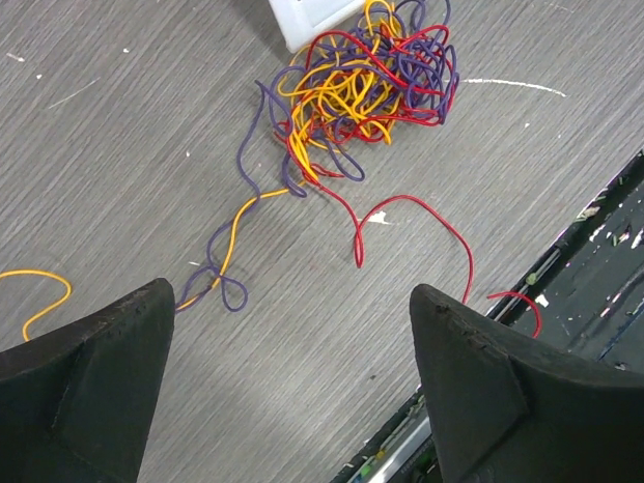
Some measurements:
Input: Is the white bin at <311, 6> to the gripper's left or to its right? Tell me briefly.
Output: To grasp the white bin at <311, 6>, the jaws have to slide right.
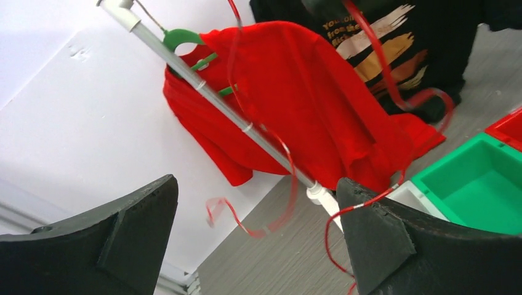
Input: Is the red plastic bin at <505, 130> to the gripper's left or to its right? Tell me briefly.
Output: To grasp the red plastic bin at <505, 130>, the jaws have to slide right.
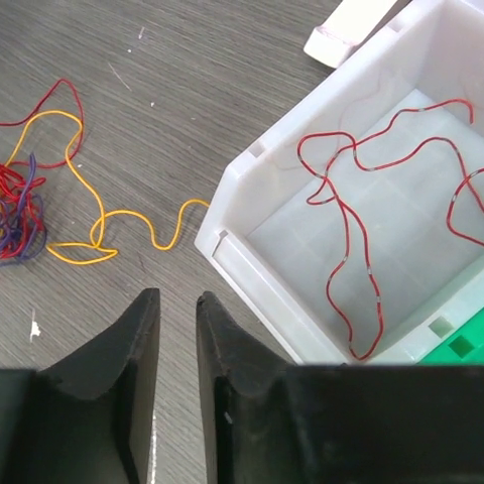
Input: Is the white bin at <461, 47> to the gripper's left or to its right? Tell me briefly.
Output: To grasp the white bin at <461, 47>, the jaws have to slide right.
